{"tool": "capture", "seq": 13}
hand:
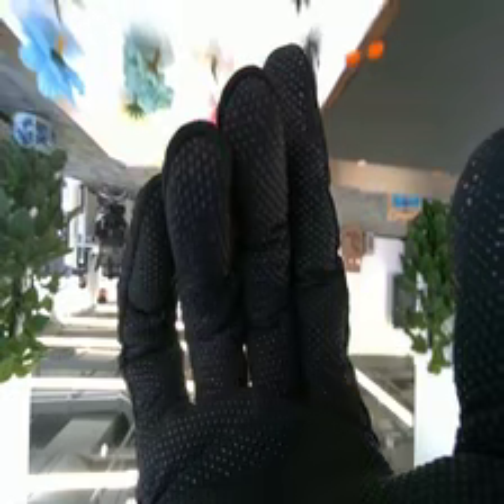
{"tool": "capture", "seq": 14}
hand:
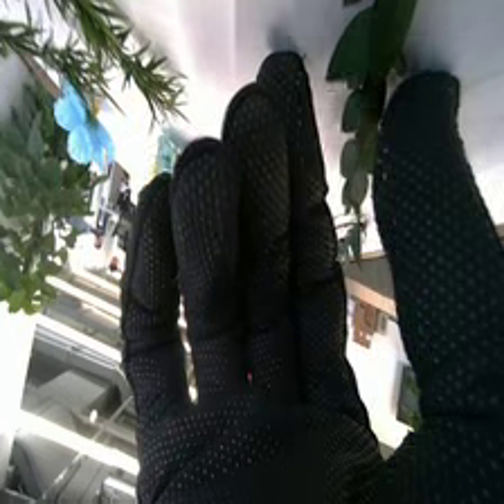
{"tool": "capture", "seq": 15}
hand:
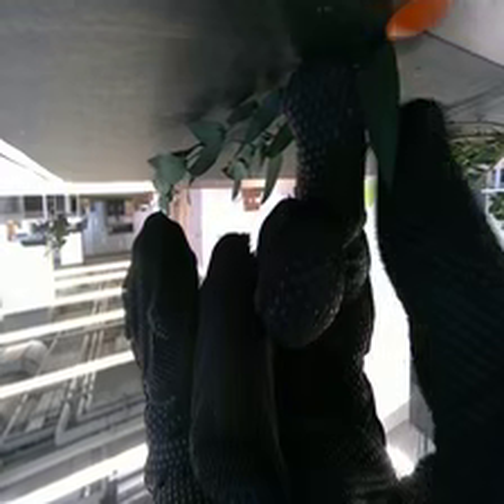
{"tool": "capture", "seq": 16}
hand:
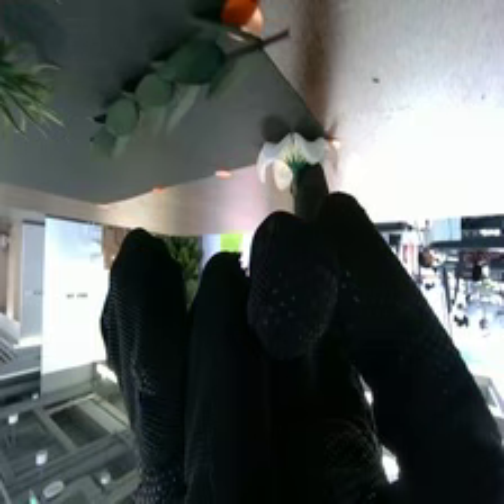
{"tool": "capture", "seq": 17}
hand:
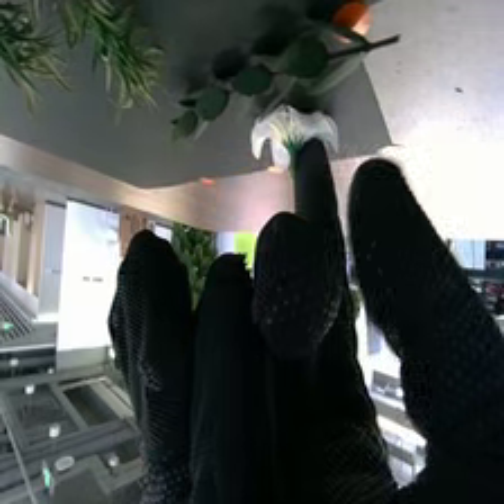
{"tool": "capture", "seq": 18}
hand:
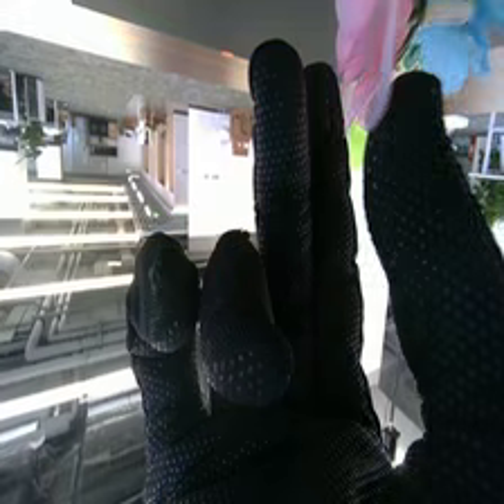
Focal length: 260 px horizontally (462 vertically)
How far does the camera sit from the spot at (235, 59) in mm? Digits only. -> 297
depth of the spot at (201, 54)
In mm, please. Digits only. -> 293
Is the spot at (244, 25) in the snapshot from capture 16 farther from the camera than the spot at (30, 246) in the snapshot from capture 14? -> No
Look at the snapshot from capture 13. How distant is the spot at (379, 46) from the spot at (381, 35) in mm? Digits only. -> 10
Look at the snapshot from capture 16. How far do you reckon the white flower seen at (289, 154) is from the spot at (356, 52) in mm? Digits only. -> 51
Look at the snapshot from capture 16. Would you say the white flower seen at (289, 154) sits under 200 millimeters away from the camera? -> Yes
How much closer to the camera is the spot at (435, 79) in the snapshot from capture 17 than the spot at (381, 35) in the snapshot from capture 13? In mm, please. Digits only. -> 115
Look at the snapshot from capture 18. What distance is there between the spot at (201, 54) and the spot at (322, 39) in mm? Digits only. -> 136
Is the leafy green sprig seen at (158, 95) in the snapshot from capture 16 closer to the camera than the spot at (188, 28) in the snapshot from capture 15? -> No
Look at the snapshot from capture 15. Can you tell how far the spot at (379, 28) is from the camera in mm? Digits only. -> 67
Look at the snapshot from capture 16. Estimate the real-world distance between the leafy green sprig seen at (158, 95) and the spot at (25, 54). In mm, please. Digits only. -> 47
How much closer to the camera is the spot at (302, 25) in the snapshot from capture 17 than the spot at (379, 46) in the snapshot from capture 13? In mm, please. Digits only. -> 135
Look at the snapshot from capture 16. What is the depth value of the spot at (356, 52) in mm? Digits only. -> 86
